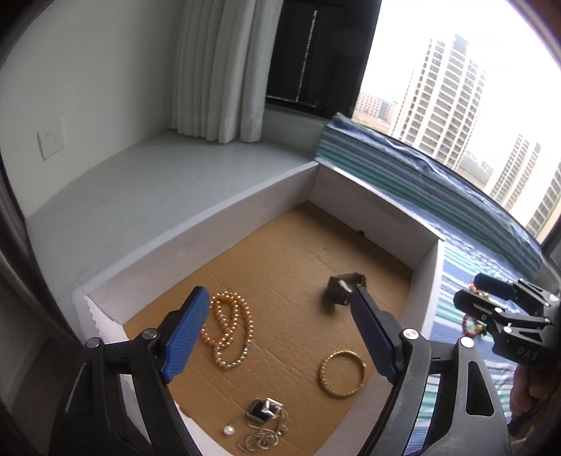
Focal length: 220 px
> How far off is pixel [445, 243] from whoever took this picture? Reply in plain English.
I'd say 48.0 centimeters.
> Guess how far pixel [235, 356] is from the lens. Reply in plain English.
It's about 23.0 centimeters away.
> How much distance separates the camera from pixel [328, 406]? Reply in plain English.
Pixel [328, 406] sits about 19.6 centimeters away.
> Which of these is closer to the viewer: pixel [373, 206] or pixel [372, 318]? Reply in plain English.
That would be pixel [372, 318].
> In three-dimensional space, how far apart are pixel [328, 406] and pixel [235, 356]? Reply in plain English.
They're about 13.3 centimeters apart.
> How far apart, point to point, are pixel [372, 318] and pixel [278, 252]? Reply in plain English.
Just about 28.5 centimeters.
> Need the closer of pixel [278, 252] and pixel [166, 304] to the camera. Reply in plain English.
Pixel [166, 304] is in front.
